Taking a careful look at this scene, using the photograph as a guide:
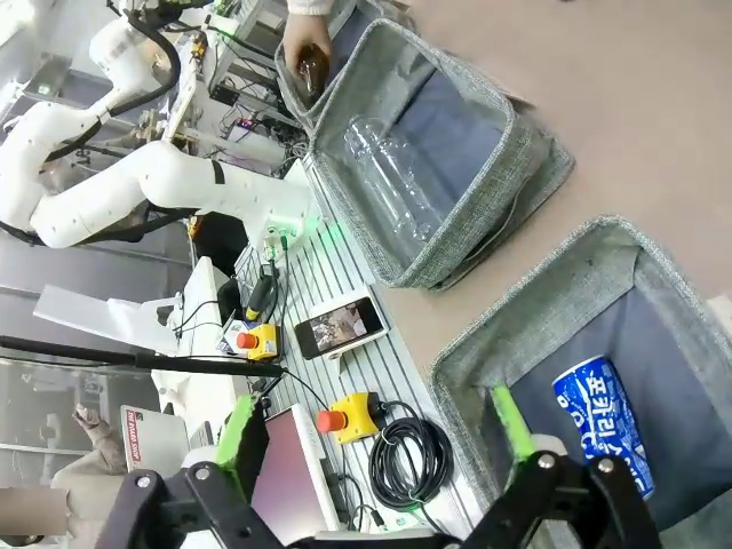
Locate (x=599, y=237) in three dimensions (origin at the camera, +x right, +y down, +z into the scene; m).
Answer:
(0.184, -0.035, 0.288)

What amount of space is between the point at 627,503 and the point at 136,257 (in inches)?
159.00

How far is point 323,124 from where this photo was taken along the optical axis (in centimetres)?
55.0

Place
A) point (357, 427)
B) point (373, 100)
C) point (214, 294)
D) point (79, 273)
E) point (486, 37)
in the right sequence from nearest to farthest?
1. point (486, 37)
2. point (373, 100)
3. point (357, 427)
4. point (214, 294)
5. point (79, 273)

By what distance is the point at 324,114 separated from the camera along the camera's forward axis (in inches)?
21.32

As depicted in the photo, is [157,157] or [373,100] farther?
[157,157]

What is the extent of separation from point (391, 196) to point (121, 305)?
0.958 m

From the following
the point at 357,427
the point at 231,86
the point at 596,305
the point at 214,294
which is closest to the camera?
the point at 596,305

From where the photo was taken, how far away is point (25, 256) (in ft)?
8.435

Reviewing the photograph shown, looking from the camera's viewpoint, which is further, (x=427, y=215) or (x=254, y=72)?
(x=254, y=72)

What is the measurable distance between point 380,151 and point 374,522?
23.40 inches

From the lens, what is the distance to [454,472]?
0.565m

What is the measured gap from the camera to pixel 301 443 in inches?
29.99

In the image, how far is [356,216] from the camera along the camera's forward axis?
0.497 meters

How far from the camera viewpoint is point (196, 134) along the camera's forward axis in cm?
207.4

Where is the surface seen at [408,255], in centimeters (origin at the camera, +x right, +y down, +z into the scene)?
(5.1, -3.2, 48.8)

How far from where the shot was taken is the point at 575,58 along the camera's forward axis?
1.223ft

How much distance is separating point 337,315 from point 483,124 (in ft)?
1.386

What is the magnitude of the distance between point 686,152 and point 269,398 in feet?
3.114

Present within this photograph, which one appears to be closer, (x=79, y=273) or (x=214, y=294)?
(x=214, y=294)

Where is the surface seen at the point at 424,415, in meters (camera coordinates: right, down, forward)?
(0.094, 0.212, 0.630)

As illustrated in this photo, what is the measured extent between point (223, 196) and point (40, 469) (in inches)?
93.48

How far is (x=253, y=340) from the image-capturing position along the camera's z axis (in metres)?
0.942
